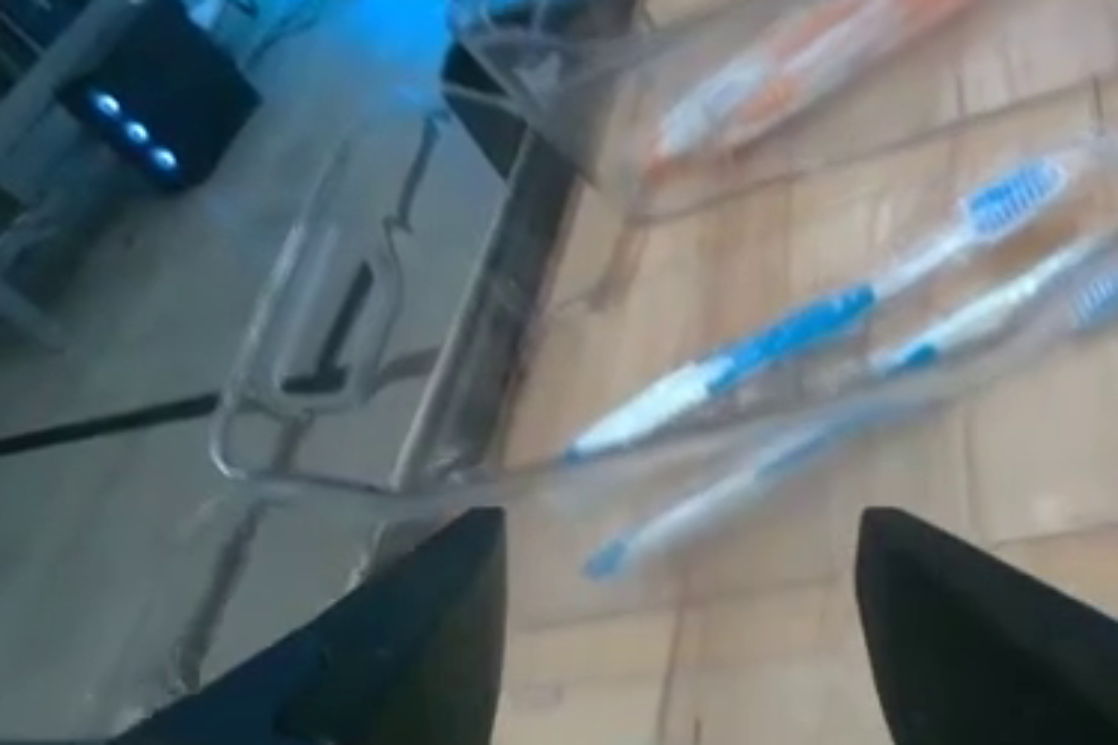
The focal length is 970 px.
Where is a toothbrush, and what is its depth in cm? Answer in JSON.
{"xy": [1012, 198], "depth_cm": 29.6}
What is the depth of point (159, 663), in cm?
188.3
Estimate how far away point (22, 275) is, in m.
3.34
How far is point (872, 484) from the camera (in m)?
0.27
